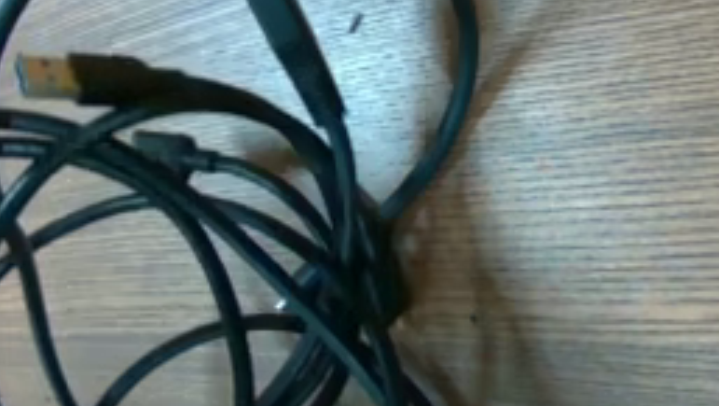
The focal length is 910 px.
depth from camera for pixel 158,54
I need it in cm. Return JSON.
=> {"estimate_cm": 33.5}
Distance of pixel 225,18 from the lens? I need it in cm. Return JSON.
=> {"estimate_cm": 31.2}
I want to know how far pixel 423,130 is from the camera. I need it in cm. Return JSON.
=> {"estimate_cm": 26.5}
